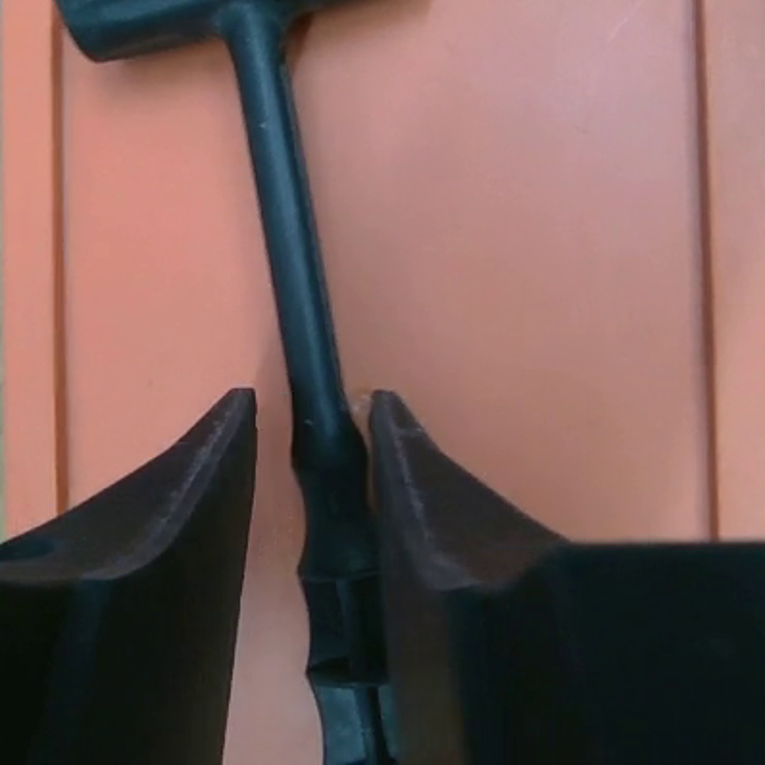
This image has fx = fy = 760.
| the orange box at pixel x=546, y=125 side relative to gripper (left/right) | right |
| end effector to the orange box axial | 4.0cm |
